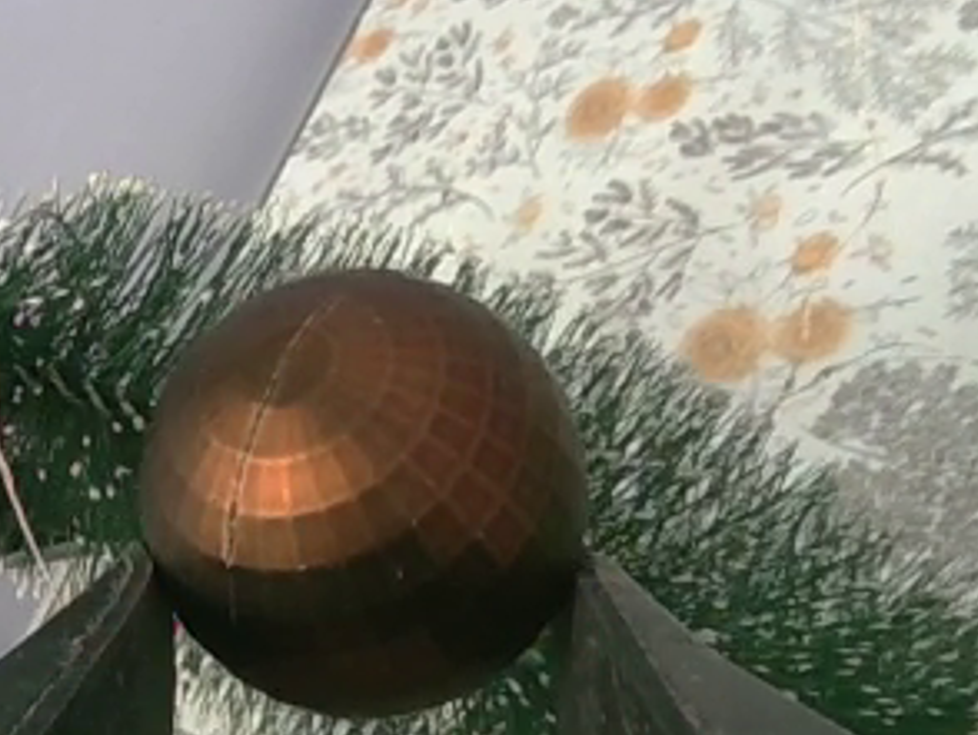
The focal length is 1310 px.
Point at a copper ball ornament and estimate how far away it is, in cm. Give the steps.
Position in the image: (364, 483)
Edge pixels: (271, 290), (458, 695)
Apparent size = √((458 − 271)² + (695 − 290)²) = 446 px
Physical size ≈ 4.4 cm
Depth = focal length × physical size / apparent size = 1310 × 4.4 / 446 = 12.9 cm
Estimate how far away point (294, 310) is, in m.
0.128
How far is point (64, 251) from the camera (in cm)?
17.4
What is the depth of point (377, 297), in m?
0.129
